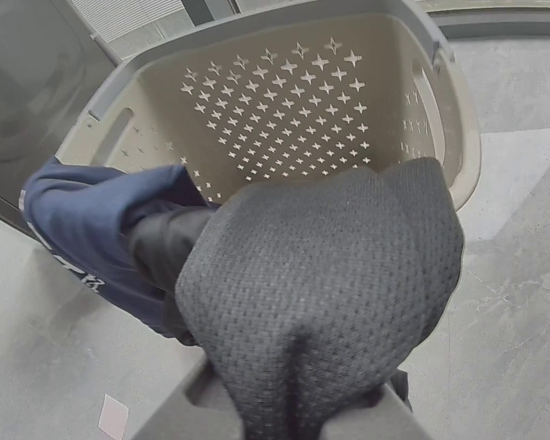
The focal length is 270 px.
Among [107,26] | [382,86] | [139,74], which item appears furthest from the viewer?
[107,26]

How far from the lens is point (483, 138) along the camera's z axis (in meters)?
0.460

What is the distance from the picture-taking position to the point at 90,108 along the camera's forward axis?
0.283 metres

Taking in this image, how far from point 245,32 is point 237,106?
123mm

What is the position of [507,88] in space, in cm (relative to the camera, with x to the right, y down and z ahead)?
(56.4, -28.5, 47.7)

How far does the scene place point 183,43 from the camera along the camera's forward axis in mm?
289

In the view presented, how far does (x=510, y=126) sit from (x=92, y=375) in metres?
1.056

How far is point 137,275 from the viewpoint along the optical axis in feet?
0.728

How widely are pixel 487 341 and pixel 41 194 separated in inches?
22.64

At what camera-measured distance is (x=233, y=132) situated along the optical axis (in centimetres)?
43.2

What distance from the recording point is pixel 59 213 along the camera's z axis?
0.189 meters

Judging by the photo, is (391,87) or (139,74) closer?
(391,87)

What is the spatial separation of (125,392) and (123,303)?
1.064ft

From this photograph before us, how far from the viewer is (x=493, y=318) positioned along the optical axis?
346mm

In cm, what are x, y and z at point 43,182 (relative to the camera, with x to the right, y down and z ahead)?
(-22.3, -2.6, 21.5)

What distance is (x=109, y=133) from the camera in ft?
1.018

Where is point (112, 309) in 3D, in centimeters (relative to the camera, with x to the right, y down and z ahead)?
(-36.9, 21.9, 58.0)

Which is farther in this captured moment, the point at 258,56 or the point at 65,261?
the point at 258,56

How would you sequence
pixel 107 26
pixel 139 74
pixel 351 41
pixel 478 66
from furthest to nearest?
pixel 107 26 > pixel 478 66 > pixel 139 74 > pixel 351 41

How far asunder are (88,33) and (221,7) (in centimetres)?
38.8

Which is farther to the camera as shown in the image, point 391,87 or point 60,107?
point 60,107

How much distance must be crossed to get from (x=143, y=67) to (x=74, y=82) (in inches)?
8.32

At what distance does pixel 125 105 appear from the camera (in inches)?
12.67
